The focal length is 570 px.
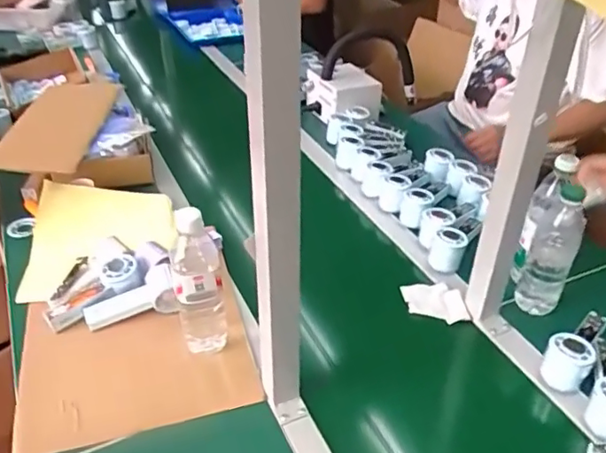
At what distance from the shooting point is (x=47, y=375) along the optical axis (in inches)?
30.40

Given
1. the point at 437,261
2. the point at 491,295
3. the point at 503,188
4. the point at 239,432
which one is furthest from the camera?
the point at 437,261

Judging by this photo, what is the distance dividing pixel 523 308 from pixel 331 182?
1.678 ft

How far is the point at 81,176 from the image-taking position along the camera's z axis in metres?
1.038

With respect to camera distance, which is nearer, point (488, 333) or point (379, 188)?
point (488, 333)

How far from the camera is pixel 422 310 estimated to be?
88.7 centimetres

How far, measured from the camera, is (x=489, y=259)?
2.667ft

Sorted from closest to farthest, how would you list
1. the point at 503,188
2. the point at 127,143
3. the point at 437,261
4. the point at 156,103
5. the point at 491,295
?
the point at 503,188 < the point at 491,295 < the point at 437,261 < the point at 127,143 < the point at 156,103

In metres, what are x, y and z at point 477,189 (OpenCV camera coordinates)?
(0.324, -0.069, 1.064)

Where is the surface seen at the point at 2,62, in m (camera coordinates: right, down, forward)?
(-0.805, -0.440, 1.528)

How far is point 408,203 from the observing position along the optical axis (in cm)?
103.7

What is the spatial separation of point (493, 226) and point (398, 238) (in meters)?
0.301

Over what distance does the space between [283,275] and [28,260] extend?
1.971 ft

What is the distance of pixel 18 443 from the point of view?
2.247ft

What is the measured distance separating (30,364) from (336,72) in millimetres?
963

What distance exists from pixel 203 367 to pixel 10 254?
49.8cm

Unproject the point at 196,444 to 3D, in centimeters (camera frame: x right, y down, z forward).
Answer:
(-12.6, 25.8, 67.5)

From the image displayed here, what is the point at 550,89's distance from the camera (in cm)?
65.6

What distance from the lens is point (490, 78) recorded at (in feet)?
5.167

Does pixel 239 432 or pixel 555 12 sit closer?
pixel 555 12

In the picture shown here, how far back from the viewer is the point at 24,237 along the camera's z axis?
3.356 ft

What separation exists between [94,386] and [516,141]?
25.07 inches

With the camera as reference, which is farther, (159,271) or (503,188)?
(159,271)
